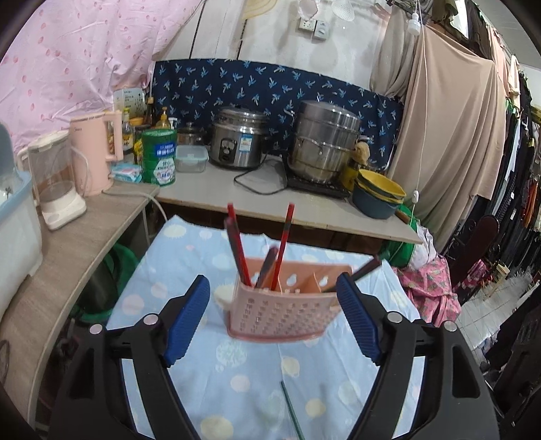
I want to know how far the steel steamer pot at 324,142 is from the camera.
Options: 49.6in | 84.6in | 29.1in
29.1in
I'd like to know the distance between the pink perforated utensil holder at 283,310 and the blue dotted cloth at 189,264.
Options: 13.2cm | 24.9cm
24.9cm
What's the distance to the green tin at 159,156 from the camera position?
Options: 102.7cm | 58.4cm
58.4cm
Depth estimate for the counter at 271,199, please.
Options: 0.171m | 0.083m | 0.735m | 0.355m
0.735m
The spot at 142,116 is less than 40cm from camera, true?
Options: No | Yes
No
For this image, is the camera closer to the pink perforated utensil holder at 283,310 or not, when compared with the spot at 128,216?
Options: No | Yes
Yes
